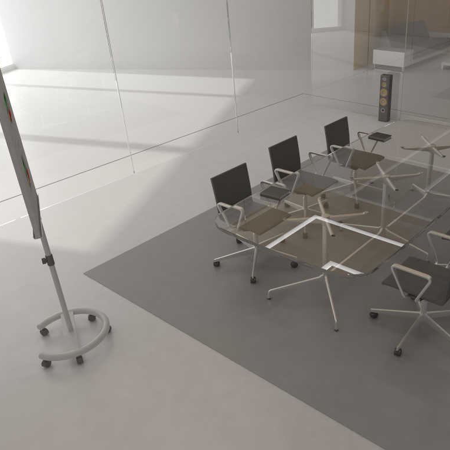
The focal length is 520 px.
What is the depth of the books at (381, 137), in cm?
524.6
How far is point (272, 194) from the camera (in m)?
4.118
